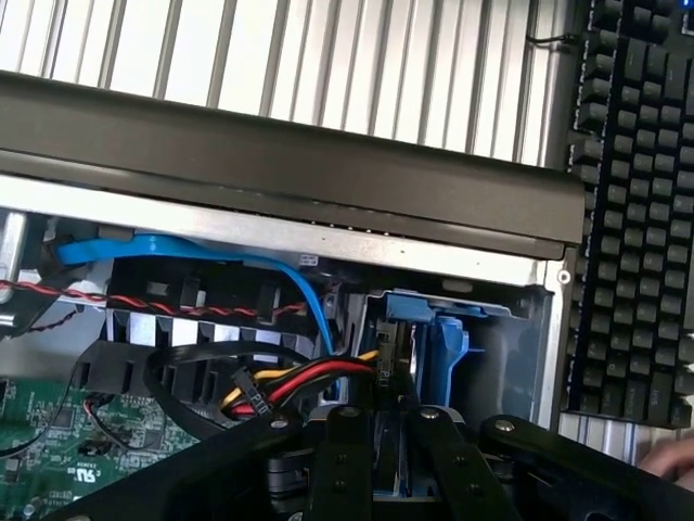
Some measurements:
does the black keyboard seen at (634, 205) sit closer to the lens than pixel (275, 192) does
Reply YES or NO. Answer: NO.
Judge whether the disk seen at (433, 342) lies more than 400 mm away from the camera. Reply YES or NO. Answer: NO.
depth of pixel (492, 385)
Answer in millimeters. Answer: It's 201 mm away.
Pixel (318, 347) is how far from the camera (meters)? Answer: It's 0.217 m away.
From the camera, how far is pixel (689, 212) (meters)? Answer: Estimated at 0.319 m.
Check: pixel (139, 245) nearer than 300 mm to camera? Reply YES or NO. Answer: YES.
